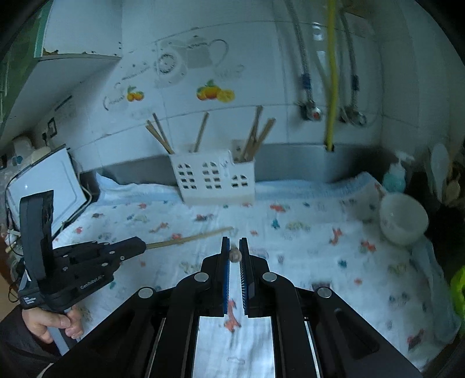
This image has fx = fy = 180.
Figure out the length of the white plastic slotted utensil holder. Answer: 188 millimeters
